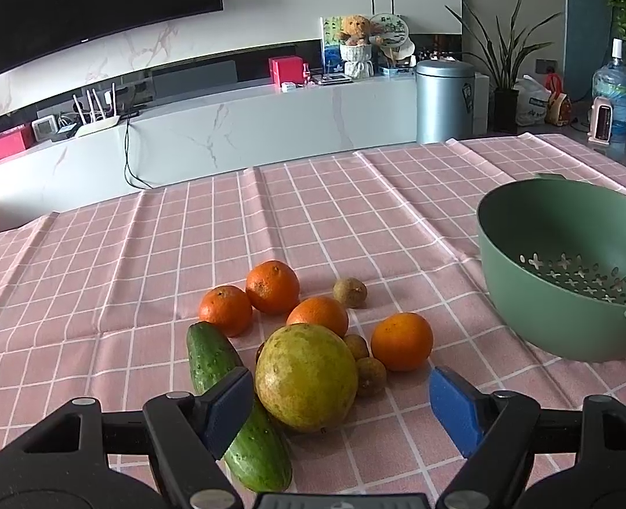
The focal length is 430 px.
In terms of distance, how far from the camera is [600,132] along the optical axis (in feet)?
6.14

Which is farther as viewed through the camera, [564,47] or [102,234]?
[564,47]

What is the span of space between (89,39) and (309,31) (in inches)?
39.00

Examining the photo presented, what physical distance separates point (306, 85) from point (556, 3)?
164.1 cm

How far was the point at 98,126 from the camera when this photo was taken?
1.63m

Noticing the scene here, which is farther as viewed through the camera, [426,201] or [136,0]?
[136,0]

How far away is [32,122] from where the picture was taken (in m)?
1.67

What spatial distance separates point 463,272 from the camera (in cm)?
38.9

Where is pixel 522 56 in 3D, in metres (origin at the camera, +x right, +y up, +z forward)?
(1.012, 0.991, 1.797)

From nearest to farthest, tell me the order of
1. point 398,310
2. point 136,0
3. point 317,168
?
point 398,310 → point 317,168 → point 136,0

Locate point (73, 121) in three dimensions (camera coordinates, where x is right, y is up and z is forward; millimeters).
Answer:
(-1119, 622, 1729)

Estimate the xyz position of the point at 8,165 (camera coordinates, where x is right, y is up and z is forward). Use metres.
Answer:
(-1.323, 0.395, 1.513)

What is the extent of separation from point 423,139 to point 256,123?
2.323 ft

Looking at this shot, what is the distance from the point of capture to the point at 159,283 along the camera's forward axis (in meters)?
0.43

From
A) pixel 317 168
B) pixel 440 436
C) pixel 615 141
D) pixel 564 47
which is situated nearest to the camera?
pixel 440 436

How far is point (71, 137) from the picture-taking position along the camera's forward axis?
5.227 feet

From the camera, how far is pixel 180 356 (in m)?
0.34

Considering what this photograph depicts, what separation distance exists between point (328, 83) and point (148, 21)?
828 mm

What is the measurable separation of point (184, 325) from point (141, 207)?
304mm

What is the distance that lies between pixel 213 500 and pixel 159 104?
2.00m

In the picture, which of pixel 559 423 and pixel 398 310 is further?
pixel 398 310

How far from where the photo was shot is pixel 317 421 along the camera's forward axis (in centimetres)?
23.7

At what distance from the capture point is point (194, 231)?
51.7 cm
